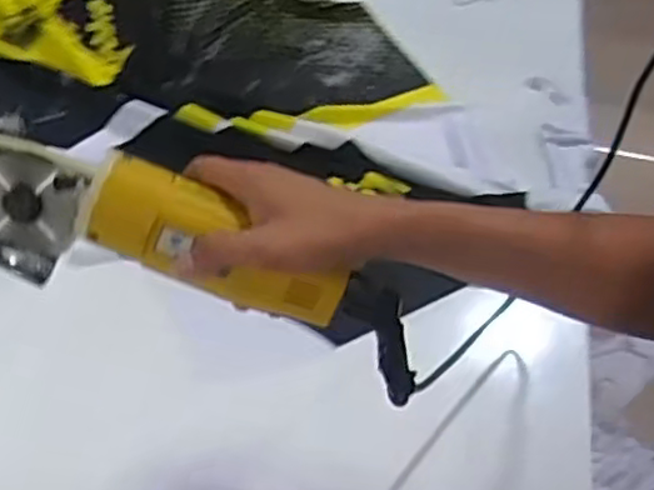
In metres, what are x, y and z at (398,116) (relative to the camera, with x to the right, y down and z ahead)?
(0.083, -0.150, 0.927)

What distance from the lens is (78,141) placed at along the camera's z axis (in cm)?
90.8

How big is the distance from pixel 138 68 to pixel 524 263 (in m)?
0.626

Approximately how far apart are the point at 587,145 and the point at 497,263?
1.641ft

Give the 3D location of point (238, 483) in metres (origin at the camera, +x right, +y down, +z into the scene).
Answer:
(-0.071, 0.191, 0.638)

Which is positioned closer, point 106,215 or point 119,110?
point 106,215

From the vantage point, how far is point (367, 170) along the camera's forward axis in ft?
2.806

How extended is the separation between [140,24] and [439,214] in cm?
64.8

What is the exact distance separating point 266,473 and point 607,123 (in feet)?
6.383

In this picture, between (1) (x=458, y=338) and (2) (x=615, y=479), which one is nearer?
(1) (x=458, y=338)

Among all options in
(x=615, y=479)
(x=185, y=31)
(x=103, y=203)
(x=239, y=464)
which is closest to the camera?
(x=103, y=203)

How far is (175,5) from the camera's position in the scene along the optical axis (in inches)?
40.68

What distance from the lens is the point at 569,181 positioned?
35.23 inches

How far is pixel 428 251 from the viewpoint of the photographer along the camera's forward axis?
0.499m

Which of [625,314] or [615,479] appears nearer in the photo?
[625,314]

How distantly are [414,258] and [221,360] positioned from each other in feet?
0.980

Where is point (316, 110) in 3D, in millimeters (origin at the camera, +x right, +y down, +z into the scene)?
(-11, -155, 917)

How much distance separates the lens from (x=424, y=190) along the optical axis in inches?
33.58

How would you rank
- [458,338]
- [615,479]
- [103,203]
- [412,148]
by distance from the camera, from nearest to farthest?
1. [103,203]
2. [458,338]
3. [412,148]
4. [615,479]

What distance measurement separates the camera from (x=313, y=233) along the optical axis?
47.1 cm

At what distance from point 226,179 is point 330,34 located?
0.582 m

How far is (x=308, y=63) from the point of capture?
3.296ft

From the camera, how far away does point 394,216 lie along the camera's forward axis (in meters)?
0.484
